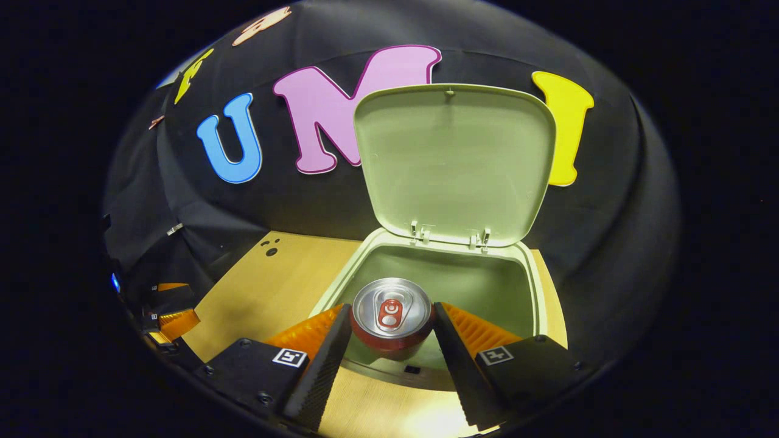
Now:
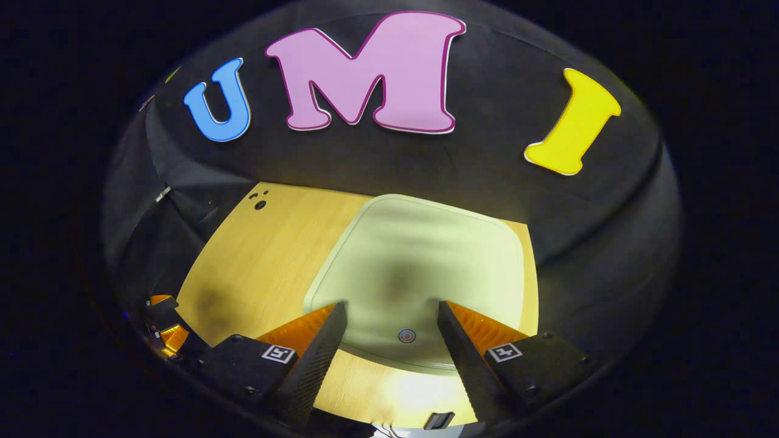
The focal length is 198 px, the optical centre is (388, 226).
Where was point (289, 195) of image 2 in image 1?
[300, 243]
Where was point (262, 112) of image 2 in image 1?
[273, 155]
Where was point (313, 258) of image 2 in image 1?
hidden
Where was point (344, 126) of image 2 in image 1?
[349, 168]
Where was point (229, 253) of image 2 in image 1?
[238, 294]
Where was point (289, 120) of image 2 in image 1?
[299, 164]
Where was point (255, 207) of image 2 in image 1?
[267, 253]
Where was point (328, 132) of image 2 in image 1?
[335, 176]
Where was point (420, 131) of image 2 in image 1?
hidden
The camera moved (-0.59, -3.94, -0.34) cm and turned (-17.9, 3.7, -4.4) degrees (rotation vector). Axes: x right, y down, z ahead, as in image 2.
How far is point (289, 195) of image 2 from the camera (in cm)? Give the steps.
Match in image 1: (300, 243)
Lens distortion: too large to triangulate
Estimated depth ≈ 67.8 cm
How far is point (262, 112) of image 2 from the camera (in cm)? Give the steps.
Match in image 1: (273, 155)
Lens distortion: too large to triangulate
Estimated depth ≈ 31.2 cm
